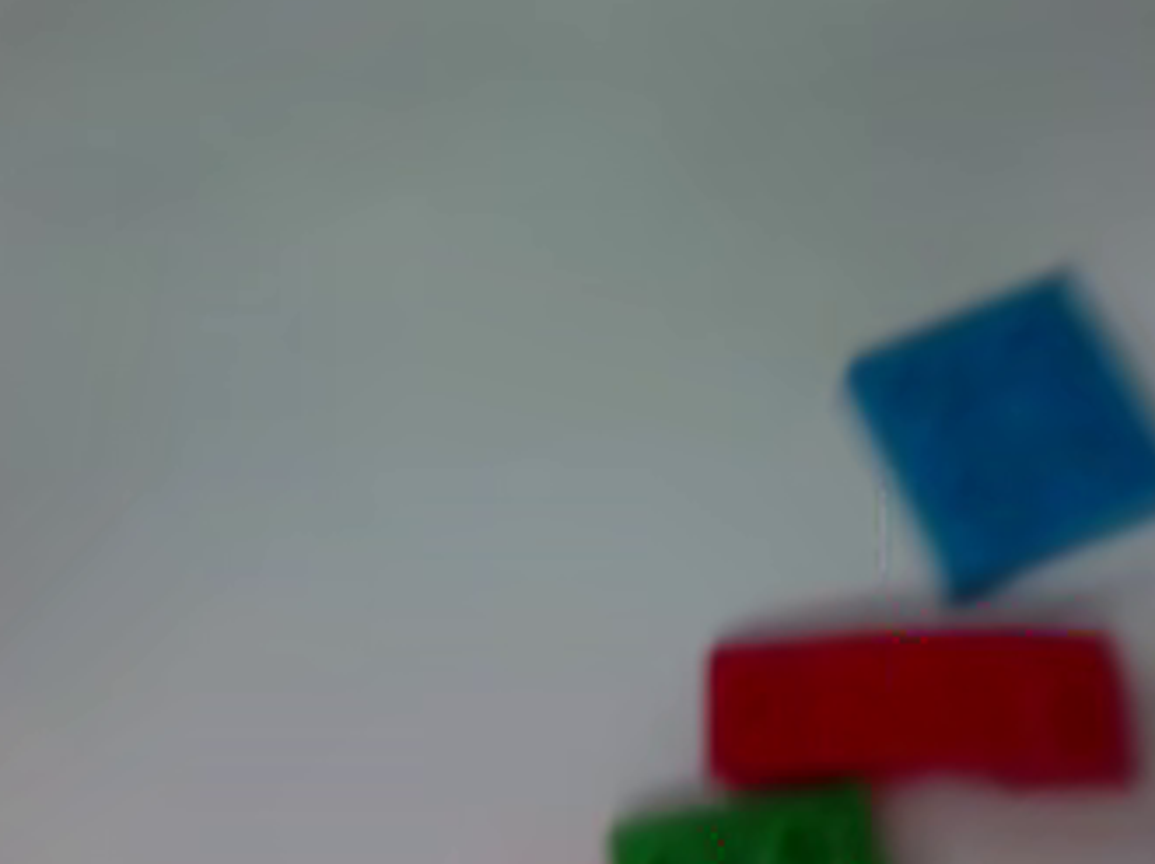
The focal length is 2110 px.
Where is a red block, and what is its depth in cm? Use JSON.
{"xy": [1027, 711], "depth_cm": 25.0}
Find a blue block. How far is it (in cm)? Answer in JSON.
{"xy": [1020, 435], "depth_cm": 26.6}
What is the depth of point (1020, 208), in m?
0.292
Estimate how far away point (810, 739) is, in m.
0.255
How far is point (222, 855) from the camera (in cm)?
27.3
